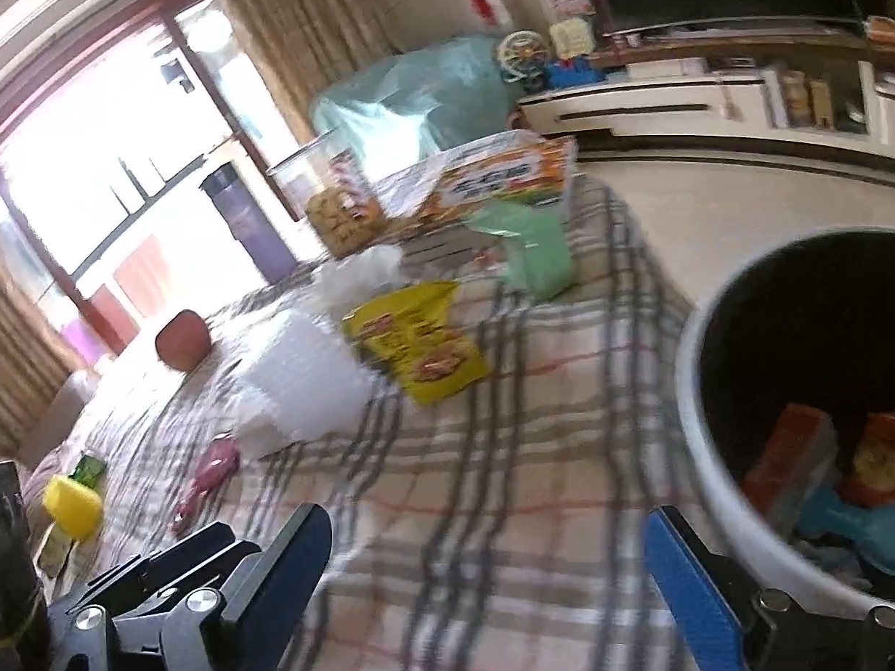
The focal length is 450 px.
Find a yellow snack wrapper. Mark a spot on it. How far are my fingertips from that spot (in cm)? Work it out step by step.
Where the fingertips would meet: pixel (486, 509), depth: about 12.9 cm
Yellow snack wrapper: pixel (399, 325), depth: about 21.5 cm
Forward = object depth - fingertip depth = 21.5 - 12.9 = 8.6 cm
Right of the fingertips: about -4.2 cm
Down from the fingertips: about -6.7 cm
Total distance = sqrt(forward^2 + right^2 + down^2) = sqrt(8.6^2 + (-4.2)^2 + (-6.7)^2) = 11.7 cm
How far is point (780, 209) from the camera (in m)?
1.009
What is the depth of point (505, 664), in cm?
13.3
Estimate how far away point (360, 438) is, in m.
0.255
